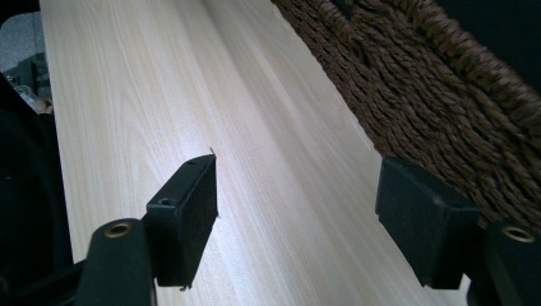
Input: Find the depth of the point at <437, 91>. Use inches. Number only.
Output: 5
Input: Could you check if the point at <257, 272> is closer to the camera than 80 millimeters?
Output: No.
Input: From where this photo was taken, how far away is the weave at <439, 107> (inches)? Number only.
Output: 5
